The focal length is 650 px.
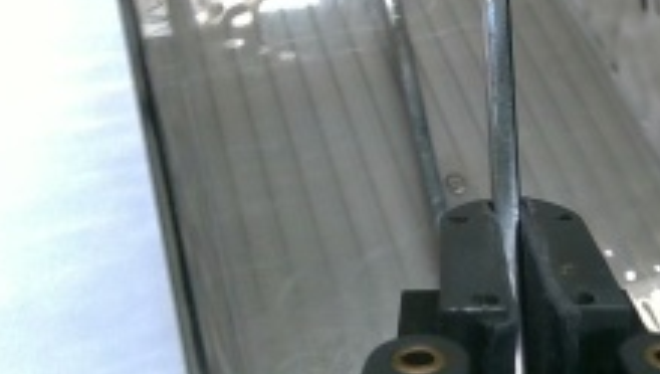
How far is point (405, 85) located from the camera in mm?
229

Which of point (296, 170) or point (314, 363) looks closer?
point (314, 363)

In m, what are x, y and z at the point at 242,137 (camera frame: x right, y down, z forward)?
(-0.027, -0.016, 0.220)

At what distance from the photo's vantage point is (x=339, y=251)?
0.197 m

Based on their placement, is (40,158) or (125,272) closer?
(125,272)

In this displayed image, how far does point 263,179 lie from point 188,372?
0.062 m

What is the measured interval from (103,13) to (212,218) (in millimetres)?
98

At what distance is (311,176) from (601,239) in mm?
94

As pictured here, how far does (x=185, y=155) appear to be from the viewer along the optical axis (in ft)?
0.708

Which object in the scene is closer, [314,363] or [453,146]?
[314,363]

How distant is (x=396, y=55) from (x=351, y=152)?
45mm

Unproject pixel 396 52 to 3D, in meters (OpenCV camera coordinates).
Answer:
(0.025, -0.048, 0.237)

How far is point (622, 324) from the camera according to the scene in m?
0.071

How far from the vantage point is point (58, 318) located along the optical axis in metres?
0.191

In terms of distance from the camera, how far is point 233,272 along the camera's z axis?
0.194m

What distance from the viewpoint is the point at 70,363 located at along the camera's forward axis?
7.24 inches

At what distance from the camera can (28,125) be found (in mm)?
226
